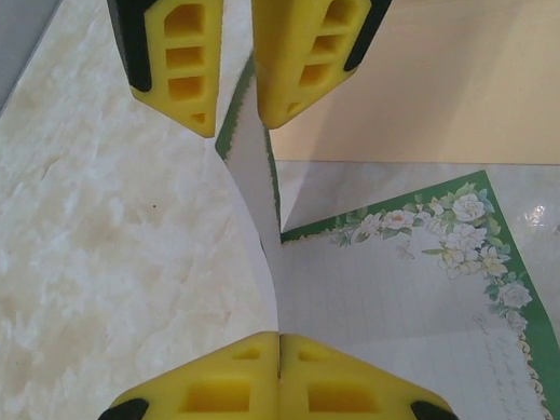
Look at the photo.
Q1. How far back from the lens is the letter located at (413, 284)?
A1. ~235 mm

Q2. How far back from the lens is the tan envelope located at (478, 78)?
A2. ~246 mm

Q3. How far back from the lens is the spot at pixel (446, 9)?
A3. ~265 mm

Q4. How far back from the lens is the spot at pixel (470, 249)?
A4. ~227 mm

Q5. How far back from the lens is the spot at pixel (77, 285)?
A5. ~341 mm

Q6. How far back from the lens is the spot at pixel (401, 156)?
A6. ~255 mm

